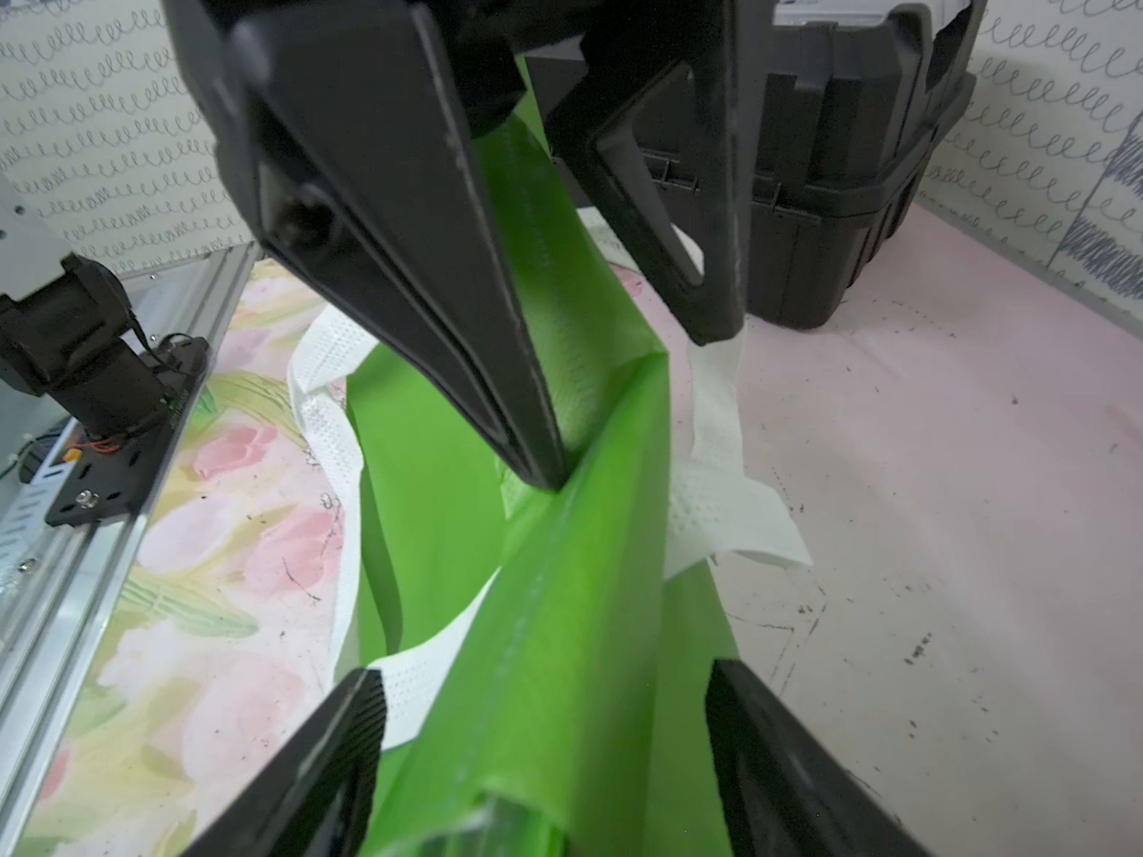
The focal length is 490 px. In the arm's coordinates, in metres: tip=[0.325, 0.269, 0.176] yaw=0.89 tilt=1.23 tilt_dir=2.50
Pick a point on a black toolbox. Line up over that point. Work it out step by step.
Black toolbox: at (870, 86)
Where the gripper would land: (586, 815)
Gap right in the image ~ 0.177 m
Gap up in the image ~ 0.273 m
Image right, in the arm's axes = (cos(yaw), sin(yaw)) = (cos(0.89), sin(0.89)) = (0.629, 0.777)
Image up, in the arm's axes = (-sin(yaw), cos(yaw)) = (-0.777, 0.629)
Move = gap right * image right + gap up * image up = 0.177 * (0.629, 0.777) + 0.273 * (-0.777, 0.629) = (-0.101, 0.309) m
Target = tip + move = (0.325, 0.269) + (-0.101, 0.309) = (0.224, 0.578) m
Distance to move = sqrt((-0.101)**2 + 0.309**2) = 0.325 m
Already lined up (within 0.02 m)? 0.325 >= 0.02, so no
